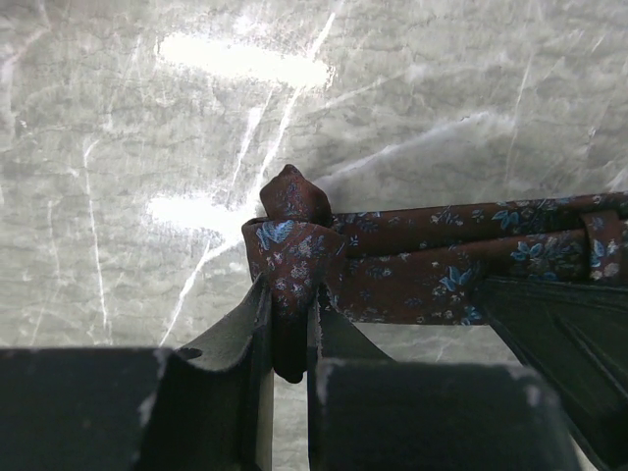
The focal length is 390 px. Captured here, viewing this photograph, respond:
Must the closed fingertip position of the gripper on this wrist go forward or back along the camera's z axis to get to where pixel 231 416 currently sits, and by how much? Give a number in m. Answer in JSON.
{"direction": "back", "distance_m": 0.099}

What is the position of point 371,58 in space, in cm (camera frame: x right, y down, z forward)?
(2.5, -7.6, 16.3)

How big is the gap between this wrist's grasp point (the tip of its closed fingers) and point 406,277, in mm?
57

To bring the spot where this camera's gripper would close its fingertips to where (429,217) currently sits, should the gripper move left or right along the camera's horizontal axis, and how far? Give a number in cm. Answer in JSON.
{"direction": "right", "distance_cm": 5.9}

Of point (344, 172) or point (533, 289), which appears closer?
point (533, 289)

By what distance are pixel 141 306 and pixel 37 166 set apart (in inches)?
3.37

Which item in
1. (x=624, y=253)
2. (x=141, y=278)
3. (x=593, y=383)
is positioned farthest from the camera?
(x=141, y=278)

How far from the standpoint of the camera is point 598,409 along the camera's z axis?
0.14 meters

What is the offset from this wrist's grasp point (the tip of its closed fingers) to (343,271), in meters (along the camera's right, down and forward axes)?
(0.020, -0.003, 0.024)

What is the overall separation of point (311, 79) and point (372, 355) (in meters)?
0.13

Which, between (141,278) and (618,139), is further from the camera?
(141,278)

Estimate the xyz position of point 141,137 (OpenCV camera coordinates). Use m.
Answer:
(-0.080, -0.047, 0.178)

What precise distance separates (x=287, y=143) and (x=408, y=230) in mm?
68

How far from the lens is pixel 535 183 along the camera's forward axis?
6.82 inches

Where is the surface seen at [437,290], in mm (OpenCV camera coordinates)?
(58, 25, 179)

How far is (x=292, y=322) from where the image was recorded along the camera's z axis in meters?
0.10

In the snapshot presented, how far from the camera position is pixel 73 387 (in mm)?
32

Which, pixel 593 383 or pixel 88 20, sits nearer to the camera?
pixel 593 383

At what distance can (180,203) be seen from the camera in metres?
0.19

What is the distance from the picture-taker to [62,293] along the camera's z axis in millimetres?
205

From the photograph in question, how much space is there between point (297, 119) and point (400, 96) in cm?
4.6

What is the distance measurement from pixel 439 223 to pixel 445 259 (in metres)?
0.02

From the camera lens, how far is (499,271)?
0.17 metres

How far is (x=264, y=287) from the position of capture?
0.12m

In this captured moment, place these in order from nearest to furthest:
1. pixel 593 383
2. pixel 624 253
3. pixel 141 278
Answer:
1. pixel 593 383
2. pixel 624 253
3. pixel 141 278

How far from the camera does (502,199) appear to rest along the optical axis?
6.93 inches

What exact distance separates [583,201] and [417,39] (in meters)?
0.10
